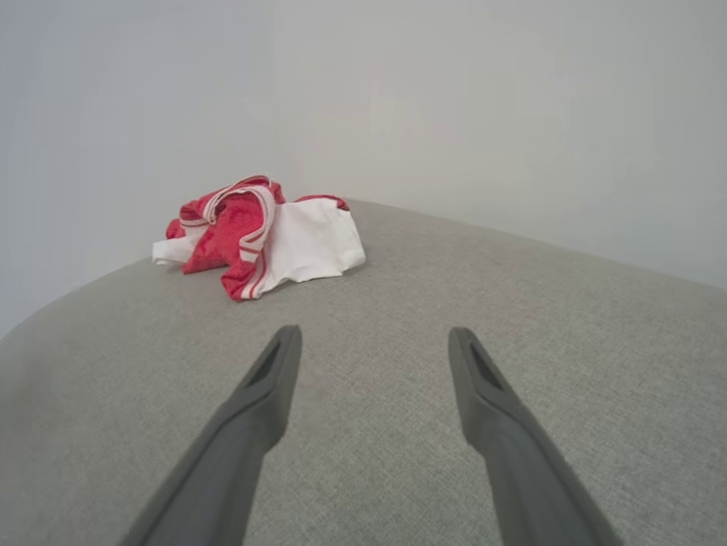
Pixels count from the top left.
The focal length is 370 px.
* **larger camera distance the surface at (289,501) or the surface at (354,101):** the surface at (354,101)
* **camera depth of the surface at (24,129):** 31.3 inches
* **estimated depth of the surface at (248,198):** 15.2 inches
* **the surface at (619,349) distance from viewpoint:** 9.2 inches
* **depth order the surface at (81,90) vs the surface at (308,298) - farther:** the surface at (81,90)
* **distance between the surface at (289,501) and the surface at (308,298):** 6.8 inches
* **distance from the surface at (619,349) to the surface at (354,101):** 24.5 inches
